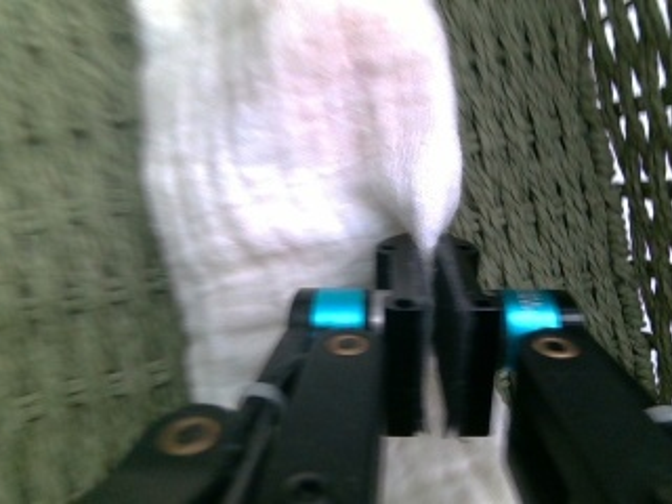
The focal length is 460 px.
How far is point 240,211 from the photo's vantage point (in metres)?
0.106

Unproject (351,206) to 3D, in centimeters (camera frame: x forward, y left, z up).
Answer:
(10.8, -0.4, 1.1)

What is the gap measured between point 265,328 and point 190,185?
0.038 metres

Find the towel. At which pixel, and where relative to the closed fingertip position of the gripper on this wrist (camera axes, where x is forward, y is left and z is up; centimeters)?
(301, 166), offset (-0.3, 2.9, 2.6)

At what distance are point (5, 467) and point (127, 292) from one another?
5.3 cm

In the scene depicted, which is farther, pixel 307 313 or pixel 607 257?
pixel 607 257

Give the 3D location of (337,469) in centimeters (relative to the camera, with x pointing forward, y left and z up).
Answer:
(5.0, 0.0, -2.4)

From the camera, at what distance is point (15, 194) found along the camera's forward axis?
0.123 meters

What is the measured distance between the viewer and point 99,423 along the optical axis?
127 mm

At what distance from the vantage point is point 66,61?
124 millimetres

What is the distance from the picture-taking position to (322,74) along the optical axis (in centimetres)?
10.2

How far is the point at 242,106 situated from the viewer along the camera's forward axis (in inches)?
4.10

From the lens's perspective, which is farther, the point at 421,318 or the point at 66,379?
the point at 66,379

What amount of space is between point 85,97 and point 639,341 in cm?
18.7

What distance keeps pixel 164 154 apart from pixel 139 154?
16 millimetres

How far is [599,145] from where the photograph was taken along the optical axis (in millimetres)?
145

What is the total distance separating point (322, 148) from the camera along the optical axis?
0.107 meters

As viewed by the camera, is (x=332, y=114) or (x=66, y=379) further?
(x=66, y=379)
